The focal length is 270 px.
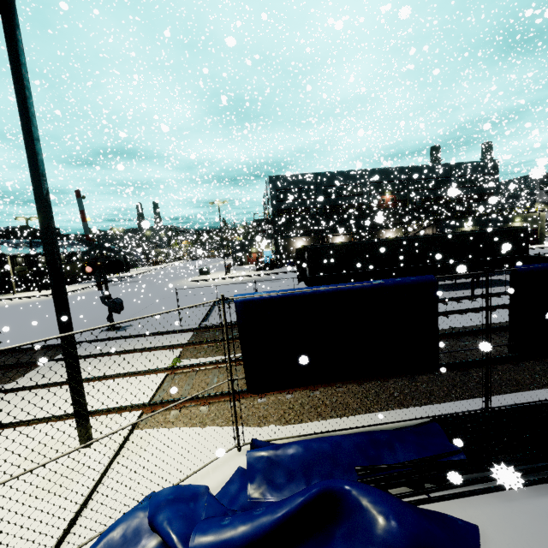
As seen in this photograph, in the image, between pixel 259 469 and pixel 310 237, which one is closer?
pixel 259 469

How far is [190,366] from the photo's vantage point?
9.16 metres

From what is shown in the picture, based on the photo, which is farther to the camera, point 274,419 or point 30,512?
point 274,419

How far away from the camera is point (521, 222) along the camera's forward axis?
41.7 m

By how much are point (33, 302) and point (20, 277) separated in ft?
66.2

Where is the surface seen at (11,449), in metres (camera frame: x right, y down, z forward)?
(-5.73, 3.82, 5.98)

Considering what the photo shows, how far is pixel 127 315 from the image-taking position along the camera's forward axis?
19406 millimetres

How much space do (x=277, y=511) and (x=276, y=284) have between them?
23805mm

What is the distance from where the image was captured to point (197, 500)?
4.42m

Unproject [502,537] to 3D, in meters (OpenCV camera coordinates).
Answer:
(3.00, 3.46, 3.60)

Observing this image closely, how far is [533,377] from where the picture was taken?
23.1ft

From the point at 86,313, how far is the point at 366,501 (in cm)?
2360

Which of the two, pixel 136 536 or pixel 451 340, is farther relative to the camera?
pixel 451 340

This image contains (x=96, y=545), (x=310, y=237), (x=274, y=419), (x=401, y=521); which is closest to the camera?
(x=401, y=521)

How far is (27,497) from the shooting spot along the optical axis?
4711 millimetres

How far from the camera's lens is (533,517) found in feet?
12.5

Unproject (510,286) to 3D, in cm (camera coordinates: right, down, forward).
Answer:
(489, 26, 566)

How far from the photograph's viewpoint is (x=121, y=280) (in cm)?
4712

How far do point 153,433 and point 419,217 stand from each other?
173 ft

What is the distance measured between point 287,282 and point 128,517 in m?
24.8

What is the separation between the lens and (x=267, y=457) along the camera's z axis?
189 inches

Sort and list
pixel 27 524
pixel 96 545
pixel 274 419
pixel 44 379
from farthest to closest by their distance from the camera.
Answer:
1. pixel 44 379
2. pixel 274 419
3. pixel 27 524
4. pixel 96 545

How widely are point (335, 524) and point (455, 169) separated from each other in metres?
58.2
